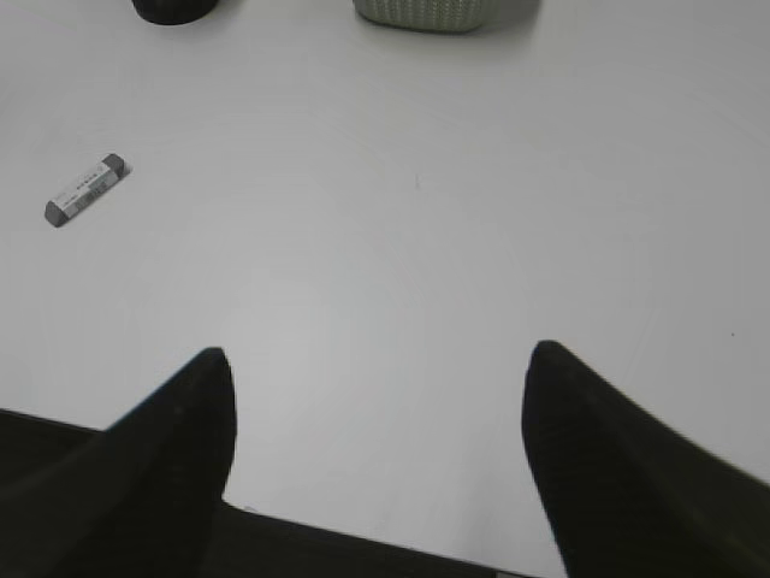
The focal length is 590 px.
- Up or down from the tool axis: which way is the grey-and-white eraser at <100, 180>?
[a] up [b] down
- b
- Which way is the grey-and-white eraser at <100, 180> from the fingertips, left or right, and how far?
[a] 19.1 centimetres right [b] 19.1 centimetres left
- b
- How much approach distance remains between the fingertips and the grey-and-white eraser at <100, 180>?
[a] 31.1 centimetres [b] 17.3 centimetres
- a
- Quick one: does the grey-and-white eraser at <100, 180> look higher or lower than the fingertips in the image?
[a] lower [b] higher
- b
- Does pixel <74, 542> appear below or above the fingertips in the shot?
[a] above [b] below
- b
